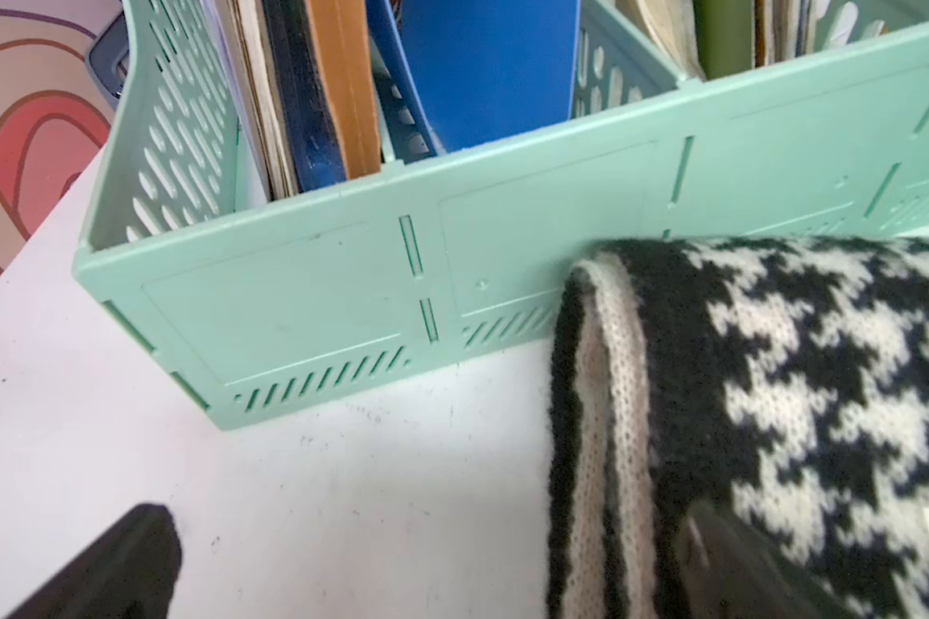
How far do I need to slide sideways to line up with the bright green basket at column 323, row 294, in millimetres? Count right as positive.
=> -29
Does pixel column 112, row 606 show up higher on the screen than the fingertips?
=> no
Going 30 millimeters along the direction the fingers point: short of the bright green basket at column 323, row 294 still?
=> yes
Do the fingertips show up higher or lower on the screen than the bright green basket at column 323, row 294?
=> lower
